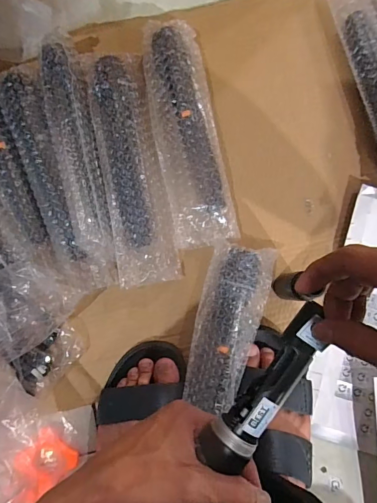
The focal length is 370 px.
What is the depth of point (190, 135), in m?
0.467
